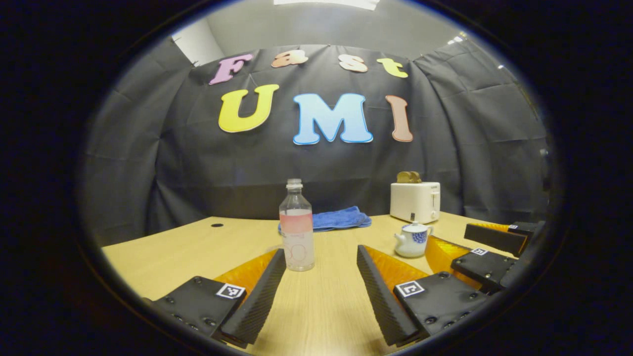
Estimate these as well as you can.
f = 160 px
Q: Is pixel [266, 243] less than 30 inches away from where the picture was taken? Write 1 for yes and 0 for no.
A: 1
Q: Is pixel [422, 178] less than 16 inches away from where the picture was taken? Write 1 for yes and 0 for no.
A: 0
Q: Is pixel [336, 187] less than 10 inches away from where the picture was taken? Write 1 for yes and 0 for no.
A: 0
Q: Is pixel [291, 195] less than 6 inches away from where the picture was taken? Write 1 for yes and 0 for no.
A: 0
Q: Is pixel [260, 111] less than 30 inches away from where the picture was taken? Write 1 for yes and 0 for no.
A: 1
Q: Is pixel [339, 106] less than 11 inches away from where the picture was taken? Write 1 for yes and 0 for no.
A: 0
